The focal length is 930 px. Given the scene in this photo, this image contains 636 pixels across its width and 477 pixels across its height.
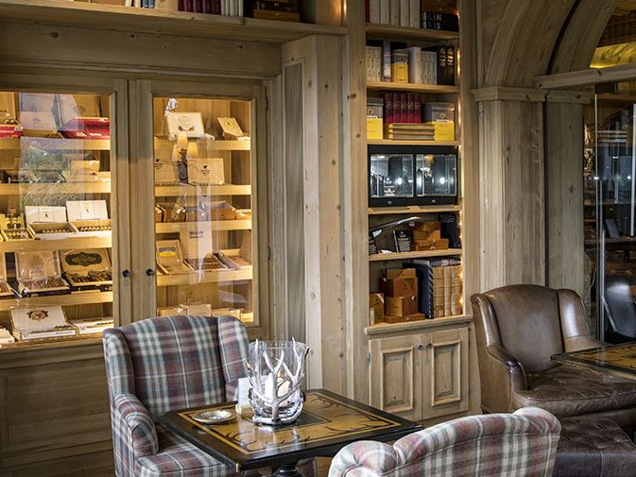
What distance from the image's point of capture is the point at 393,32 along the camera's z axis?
19.4 ft

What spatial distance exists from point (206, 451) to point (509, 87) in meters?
3.64

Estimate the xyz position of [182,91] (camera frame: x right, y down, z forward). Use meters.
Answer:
(-0.83, -0.91, 5.70)

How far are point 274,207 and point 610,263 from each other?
2174 mm

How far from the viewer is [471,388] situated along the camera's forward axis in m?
6.24

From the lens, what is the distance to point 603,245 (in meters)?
5.84

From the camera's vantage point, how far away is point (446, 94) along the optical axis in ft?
20.6

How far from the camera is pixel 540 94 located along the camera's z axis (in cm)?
614

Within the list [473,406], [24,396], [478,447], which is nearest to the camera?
[478,447]

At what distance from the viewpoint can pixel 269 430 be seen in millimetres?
3421

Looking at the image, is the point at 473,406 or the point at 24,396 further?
the point at 473,406

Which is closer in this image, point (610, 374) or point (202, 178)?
point (610, 374)

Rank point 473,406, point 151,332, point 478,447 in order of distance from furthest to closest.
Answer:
point 473,406, point 151,332, point 478,447

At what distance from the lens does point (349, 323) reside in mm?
5764

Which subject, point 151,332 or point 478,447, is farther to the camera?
point 151,332

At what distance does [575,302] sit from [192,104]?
2637mm

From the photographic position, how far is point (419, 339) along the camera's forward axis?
19.6ft

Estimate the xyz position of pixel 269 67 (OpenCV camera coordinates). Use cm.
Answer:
(-31, -110, 594)

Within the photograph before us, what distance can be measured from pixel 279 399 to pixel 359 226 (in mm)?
2413

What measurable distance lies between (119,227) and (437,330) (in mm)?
2136

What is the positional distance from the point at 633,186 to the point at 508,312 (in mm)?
1096

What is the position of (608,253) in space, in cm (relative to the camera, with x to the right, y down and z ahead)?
(183, 10, 582)

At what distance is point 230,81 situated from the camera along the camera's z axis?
19.2ft
